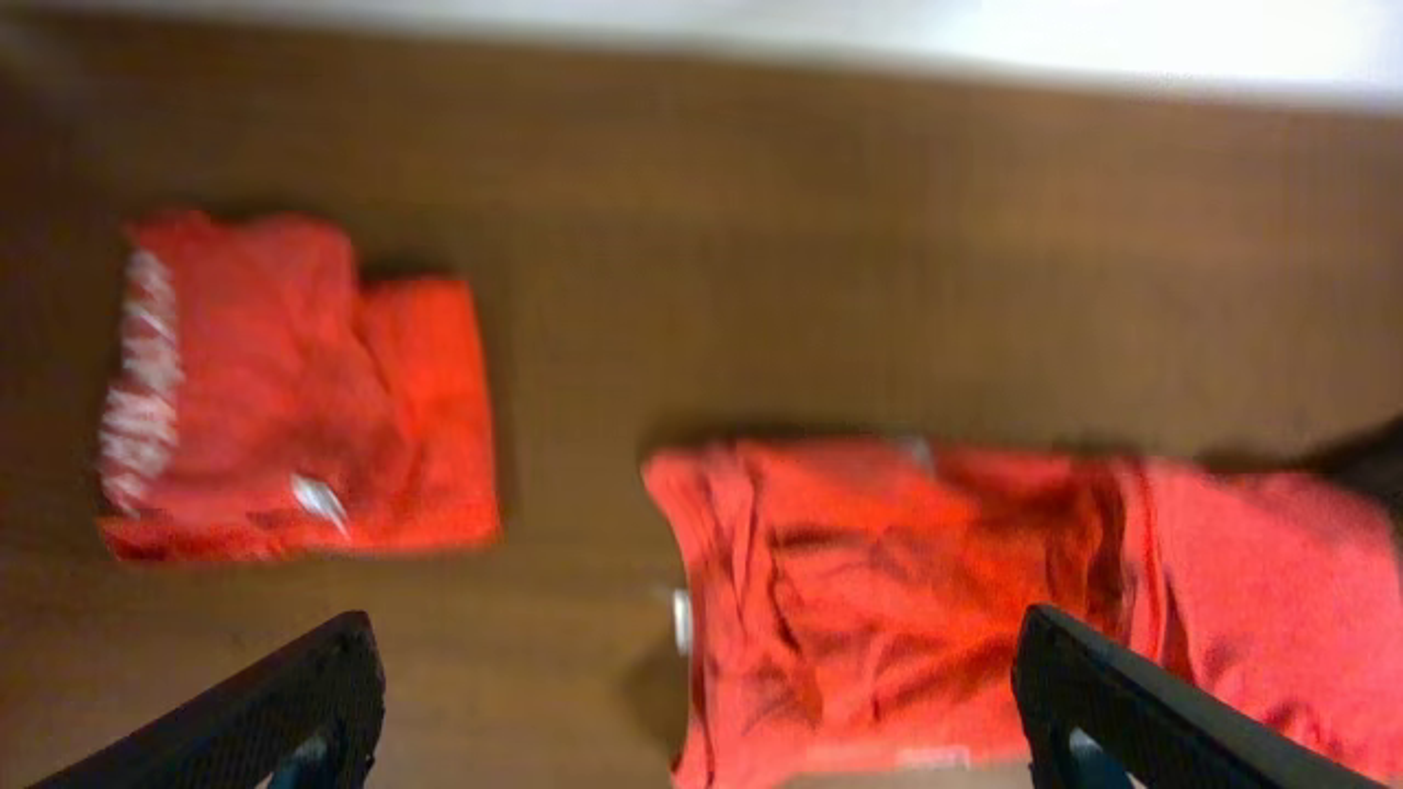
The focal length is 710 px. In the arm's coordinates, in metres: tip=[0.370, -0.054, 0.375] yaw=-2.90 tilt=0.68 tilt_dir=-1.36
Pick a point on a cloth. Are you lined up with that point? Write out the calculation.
Cloth: pixel (294, 439)
Where the gripper would land if it went straight down: (685, 577)
Gap right in the image ~ -0.242 m
Gap up in the image ~ 0.080 m
Image right, in the arm's axes = (cos(yaw), sin(yaw)) = (cos(-2.90), sin(-2.90)) = (-0.971, -0.239)
Image up, in the arm's axes = (-sin(yaw), cos(yaw)) = (0.239, -0.971)
Move = gap right * image right + gap up * image up = -0.242 * (-0.971, -0.239) + 0.080 * (0.239, -0.971) = (0.254, -0.020) m
Target = tip + move = (0.370, -0.054) + (0.254, -0.020) = (0.624, -0.074) m
Distance to move = sqrt(0.254**2 + (-0.020)**2) = 0.255 m
Lined up (within 0.02 m)? 0.255 >= 0.02, so no
